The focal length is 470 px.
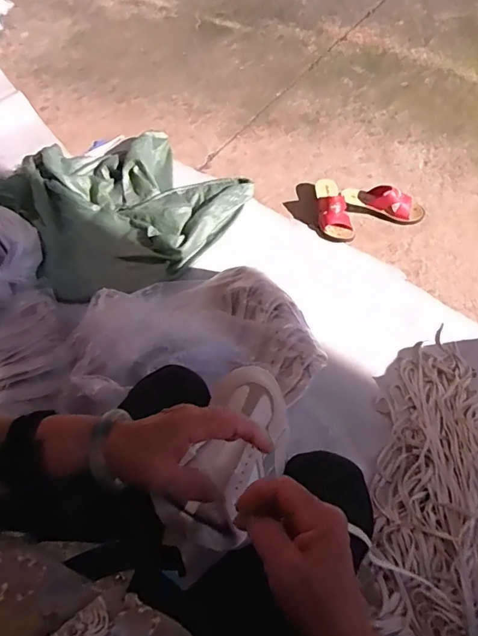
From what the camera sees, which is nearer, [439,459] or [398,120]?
[439,459]

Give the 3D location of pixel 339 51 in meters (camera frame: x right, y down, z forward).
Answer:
(0.394, -1.050, 1.834)

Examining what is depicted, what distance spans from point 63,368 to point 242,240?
60.9cm

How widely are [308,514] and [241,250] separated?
100.5cm

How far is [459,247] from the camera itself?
128.0cm

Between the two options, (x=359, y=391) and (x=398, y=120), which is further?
(x=398, y=120)

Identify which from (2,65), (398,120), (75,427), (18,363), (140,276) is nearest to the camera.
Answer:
(75,427)

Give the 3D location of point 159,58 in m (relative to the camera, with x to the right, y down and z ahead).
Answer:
(-0.309, -1.009, 1.807)

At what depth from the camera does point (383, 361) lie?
3.528 ft

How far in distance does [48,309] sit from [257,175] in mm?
754

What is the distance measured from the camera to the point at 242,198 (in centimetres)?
132.6

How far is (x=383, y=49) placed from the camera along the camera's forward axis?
6.041 ft

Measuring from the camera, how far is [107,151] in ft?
4.86

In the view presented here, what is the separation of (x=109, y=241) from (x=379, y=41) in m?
1.43

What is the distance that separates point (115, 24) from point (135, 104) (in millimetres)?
591

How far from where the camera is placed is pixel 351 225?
128.6cm

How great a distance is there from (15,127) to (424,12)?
176.7 cm

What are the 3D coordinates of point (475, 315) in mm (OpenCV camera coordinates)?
(588, -7, 1157)

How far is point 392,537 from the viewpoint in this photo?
2.812 feet

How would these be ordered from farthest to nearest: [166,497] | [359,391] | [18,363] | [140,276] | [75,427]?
[140,276]
[359,391]
[18,363]
[166,497]
[75,427]

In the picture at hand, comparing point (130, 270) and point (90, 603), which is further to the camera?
point (130, 270)

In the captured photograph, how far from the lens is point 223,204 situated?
130.6 centimetres

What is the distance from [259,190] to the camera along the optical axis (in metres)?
1.37
